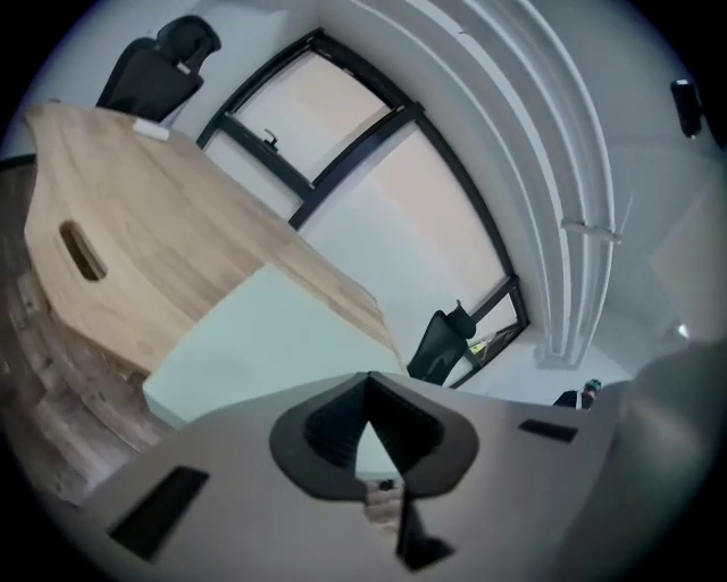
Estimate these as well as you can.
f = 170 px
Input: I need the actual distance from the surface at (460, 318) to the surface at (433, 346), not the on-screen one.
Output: Around 25.9 centimeters
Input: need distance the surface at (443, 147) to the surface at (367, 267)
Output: Around 95.0 centimeters
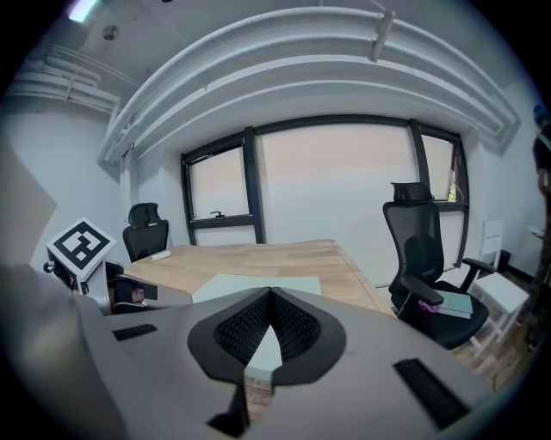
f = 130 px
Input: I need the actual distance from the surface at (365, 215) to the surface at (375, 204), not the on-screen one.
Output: Around 13.3 centimeters
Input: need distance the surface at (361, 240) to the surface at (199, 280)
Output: Around 122.3 centimeters
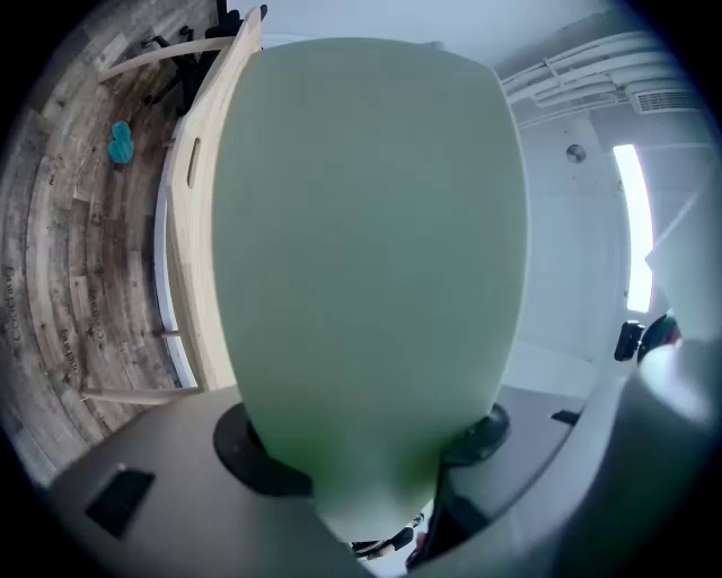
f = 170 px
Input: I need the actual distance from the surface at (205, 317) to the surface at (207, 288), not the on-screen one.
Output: Around 8.9 centimeters
